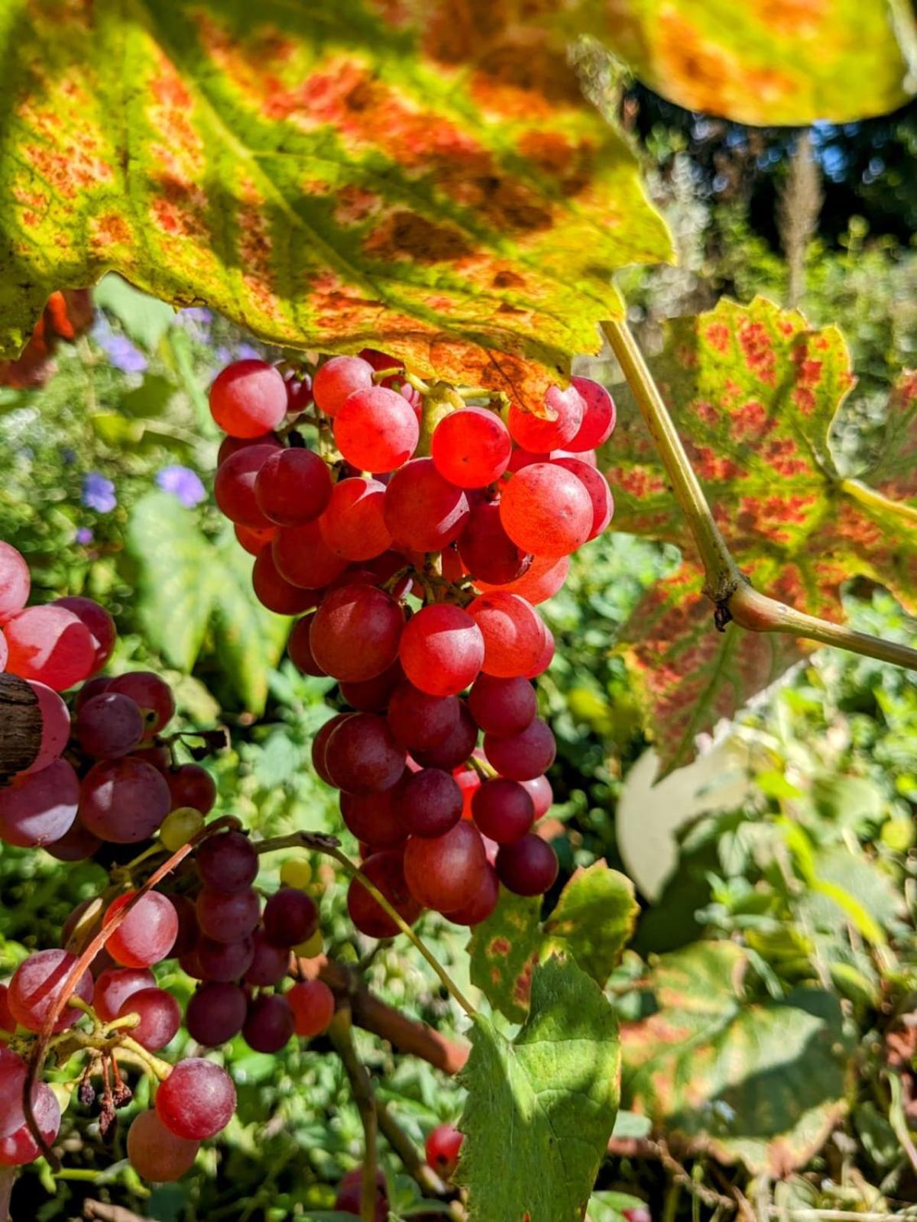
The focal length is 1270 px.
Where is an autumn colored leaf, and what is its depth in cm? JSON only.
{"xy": [733, 1062], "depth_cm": 44.9}
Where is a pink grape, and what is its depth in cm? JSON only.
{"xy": [356, 632], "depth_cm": 22.8}
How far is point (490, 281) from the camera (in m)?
0.177
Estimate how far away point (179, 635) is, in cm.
41.3
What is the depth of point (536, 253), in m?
0.170
